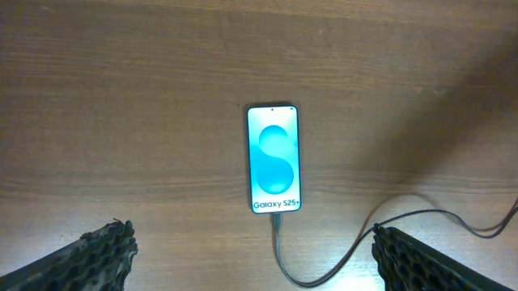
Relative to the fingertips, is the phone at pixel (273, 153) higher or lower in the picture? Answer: higher
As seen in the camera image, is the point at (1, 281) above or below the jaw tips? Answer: below
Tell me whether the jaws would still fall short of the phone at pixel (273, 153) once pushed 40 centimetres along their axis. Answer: no
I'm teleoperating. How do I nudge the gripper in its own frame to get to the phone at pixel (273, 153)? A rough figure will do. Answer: right 2 centimetres; down 11 centimetres; forward 27 centimetres
